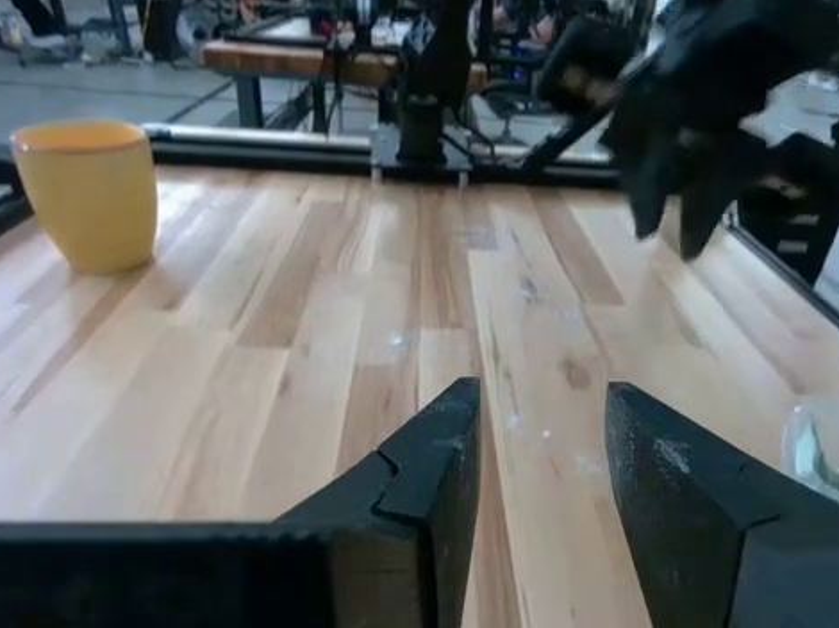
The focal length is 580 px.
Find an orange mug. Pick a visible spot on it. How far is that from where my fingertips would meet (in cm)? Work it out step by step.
Where the fingertips would meet: pixel (552, 413), depth ≈ 11.0 cm
Orange mug: pixel (84, 157), depth ≈ 40.9 cm
Forward = object depth − fingertip depth = 40.9 − 11.0 = 29.9 cm
Right of the fingertips ≈ -30.6 cm
Down from the fingertips ≈ -13.0 cm
Total distance = √(forward² + right² + down²) = √(29.9² + (-30.6)² + (-13.0)²) = 44.7 cm
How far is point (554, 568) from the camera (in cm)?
26.8
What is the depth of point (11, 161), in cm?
53.2
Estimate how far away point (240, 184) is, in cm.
65.9
